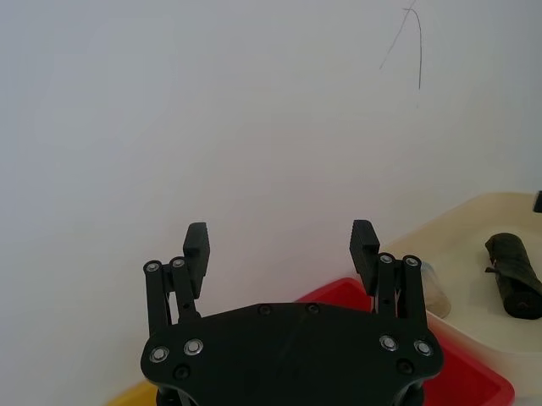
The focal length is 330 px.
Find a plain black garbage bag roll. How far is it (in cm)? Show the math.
Pixel: (512, 275)
Edge pixels: (497, 286), (533, 269)
Size in the image = √((533 - 497)² + (286 - 269)²) = 40 px
True size ≈ 5.7 cm
Distance from the camera = focal length · true size / size in the image = 330 · 5.7 / 40 = 47.0 cm
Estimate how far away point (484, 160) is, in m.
0.646
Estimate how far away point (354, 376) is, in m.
0.103
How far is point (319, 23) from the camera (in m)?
0.407
